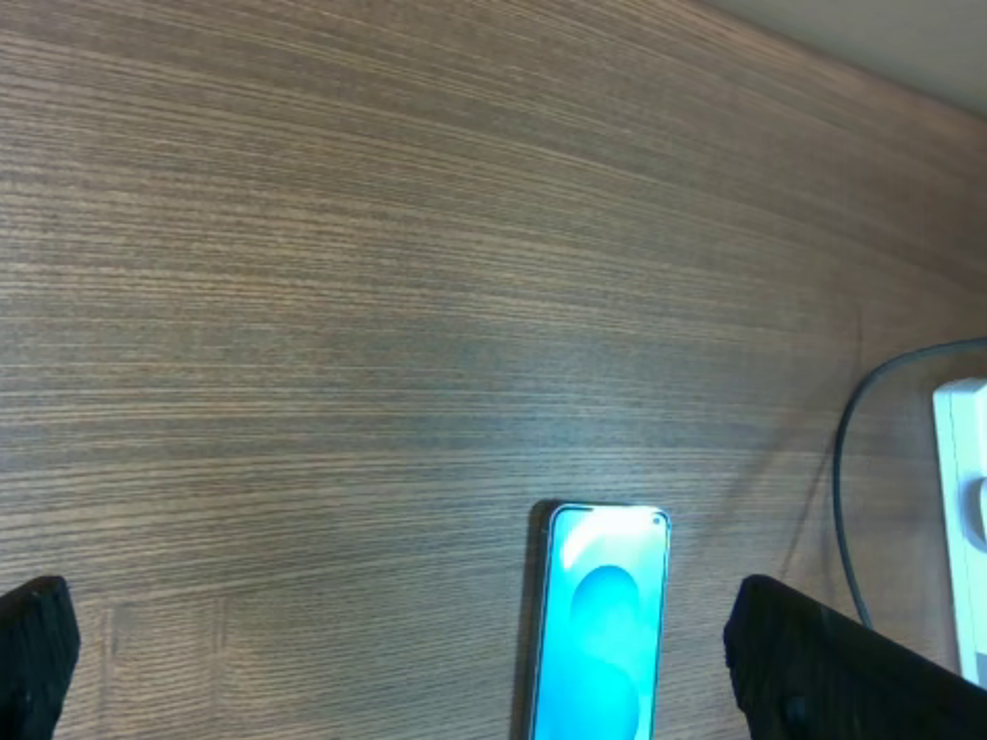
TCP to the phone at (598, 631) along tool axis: 15.0 centimetres
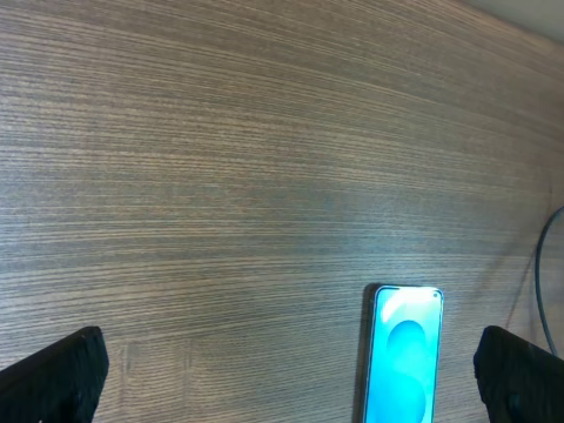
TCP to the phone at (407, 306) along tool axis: 17.1 centimetres
